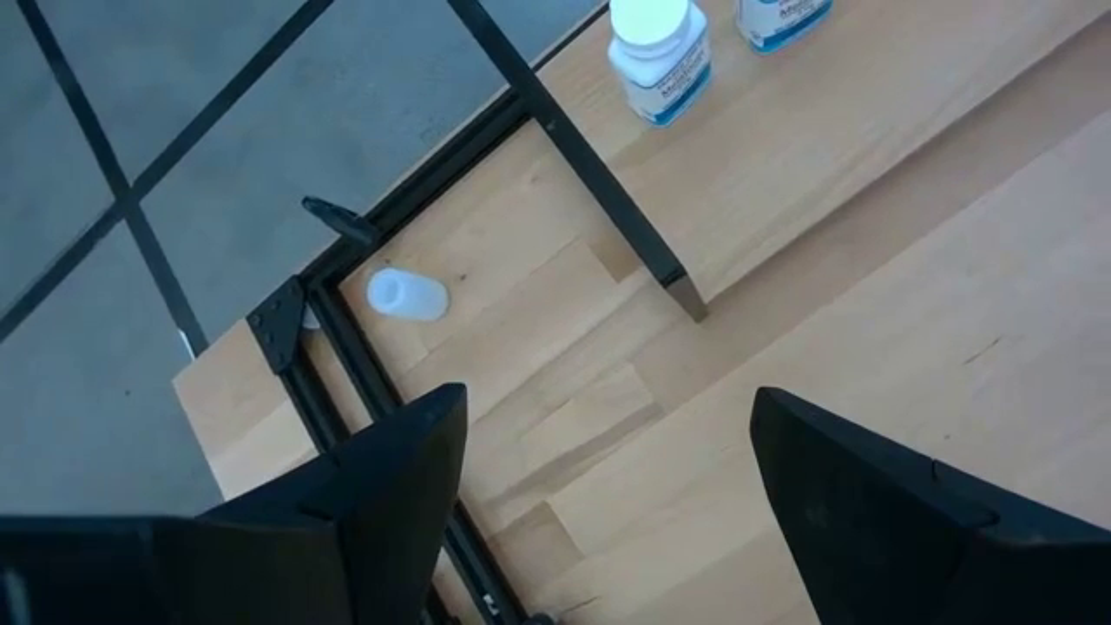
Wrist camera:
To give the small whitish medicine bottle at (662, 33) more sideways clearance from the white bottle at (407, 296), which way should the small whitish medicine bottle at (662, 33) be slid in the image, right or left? right
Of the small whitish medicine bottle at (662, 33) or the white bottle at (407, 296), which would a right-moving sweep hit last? the small whitish medicine bottle
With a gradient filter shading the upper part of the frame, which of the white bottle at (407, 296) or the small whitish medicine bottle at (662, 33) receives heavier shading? the small whitish medicine bottle
